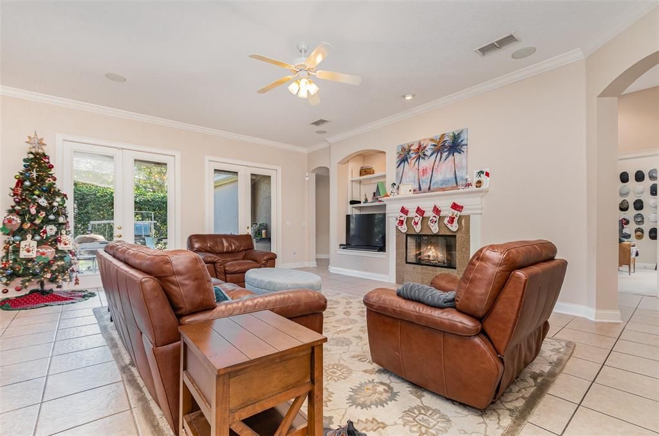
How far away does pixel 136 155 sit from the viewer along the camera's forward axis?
5176mm

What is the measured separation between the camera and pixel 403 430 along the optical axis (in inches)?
59.7

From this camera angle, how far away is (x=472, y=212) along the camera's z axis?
424 centimetres

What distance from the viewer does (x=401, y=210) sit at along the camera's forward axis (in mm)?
5105

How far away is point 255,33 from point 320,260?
6.62m

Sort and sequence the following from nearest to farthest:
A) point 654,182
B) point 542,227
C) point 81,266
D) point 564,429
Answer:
point 564,429
point 542,227
point 81,266
point 654,182

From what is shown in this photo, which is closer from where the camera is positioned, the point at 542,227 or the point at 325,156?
the point at 542,227

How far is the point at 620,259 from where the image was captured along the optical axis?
19.3 feet

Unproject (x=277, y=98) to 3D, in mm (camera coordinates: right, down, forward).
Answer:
(-790, -1826, 4453)

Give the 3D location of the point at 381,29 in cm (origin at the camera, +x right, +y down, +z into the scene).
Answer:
(51, -187, 289)

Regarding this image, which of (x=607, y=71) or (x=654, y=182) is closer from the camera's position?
(x=607, y=71)

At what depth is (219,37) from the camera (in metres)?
3.00

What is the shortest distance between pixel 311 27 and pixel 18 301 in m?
5.04

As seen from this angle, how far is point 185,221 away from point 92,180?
155 cm

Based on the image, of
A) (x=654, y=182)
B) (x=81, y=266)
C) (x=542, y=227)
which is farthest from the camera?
(x=654, y=182)

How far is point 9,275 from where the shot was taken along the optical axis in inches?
154

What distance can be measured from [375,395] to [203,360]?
4.01 ft

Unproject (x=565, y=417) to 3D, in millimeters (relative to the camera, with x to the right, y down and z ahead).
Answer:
(1313, 1110, 1625)

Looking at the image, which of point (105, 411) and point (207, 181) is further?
point (207, 181)

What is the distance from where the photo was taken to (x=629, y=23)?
2777mm

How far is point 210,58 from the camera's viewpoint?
11.1 feet

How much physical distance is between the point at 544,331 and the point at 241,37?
382 cm

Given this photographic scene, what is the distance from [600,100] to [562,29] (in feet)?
2.98
